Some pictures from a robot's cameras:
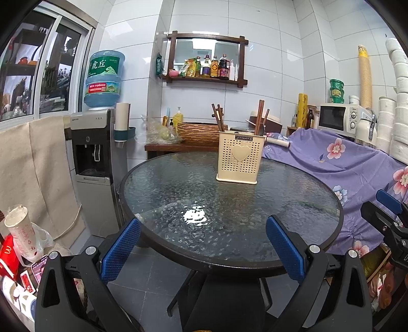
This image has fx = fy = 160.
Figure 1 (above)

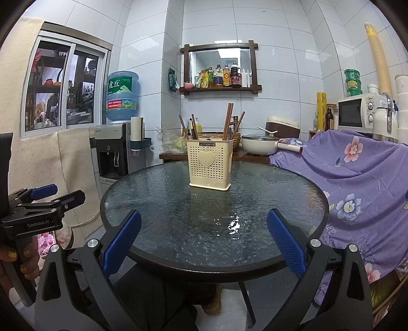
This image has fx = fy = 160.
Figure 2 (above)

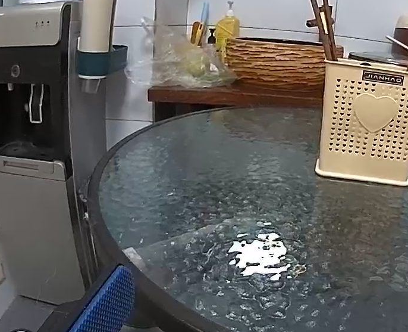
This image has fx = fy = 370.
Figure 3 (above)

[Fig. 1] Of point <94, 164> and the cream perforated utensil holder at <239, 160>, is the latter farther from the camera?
no
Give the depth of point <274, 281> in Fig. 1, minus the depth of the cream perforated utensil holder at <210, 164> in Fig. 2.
259 mm
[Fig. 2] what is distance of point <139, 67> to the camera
1080 mm
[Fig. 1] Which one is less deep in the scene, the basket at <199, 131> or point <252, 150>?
point <252, 150>
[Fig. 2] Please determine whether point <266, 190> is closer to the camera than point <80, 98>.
yes
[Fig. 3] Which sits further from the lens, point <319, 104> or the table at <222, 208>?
point <319, 104>
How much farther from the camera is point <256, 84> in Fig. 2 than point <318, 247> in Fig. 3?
911 mm
